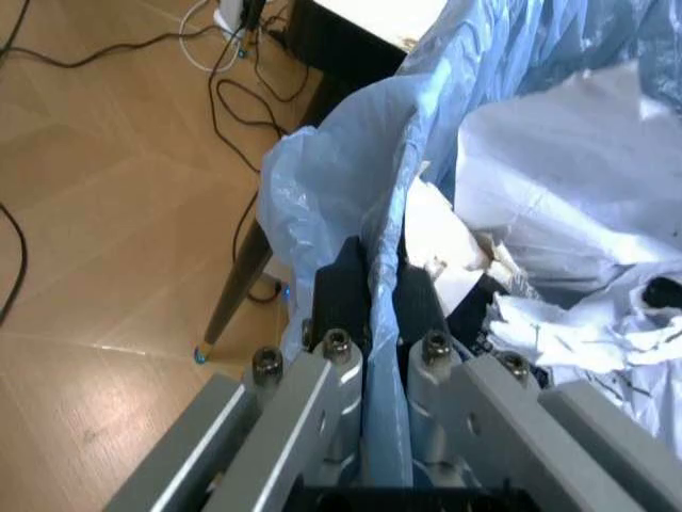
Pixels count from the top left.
farther target (pixel column 55, row 285, pixel column 254, row 132): Pixel column 254, row 132
viewer distance to pixel column 59, row 380: 701 mm
nearest pick (pixel column 201, row 85, pixel column 156, row 369): Pixel column 156, row 369
deeper of pixel column 80, row 460 and pixel column 98, row 117: Pixel column 98, row 117
pixel column 254, row 132 ↔ pixel column 98, row 117 distance: 413 mm
Distance (pixel column 156, row 369, pixel column 59, row 380): 177 mm
